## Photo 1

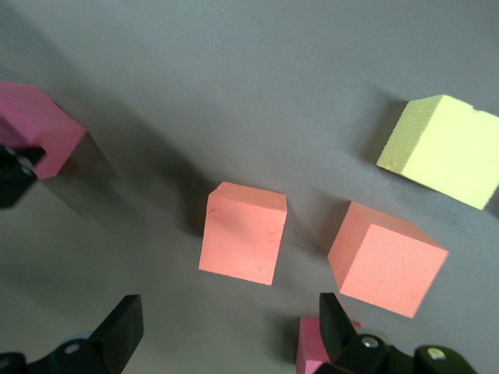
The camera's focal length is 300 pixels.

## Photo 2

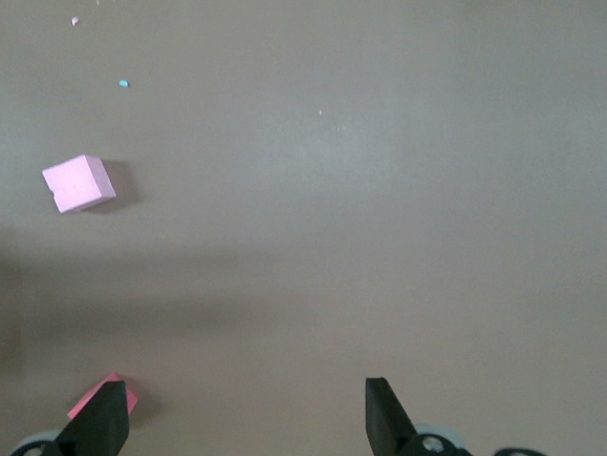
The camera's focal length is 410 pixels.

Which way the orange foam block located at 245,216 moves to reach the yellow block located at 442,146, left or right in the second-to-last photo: right.
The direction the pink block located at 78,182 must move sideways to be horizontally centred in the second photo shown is right.
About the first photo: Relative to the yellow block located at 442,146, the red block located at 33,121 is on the left in the image.
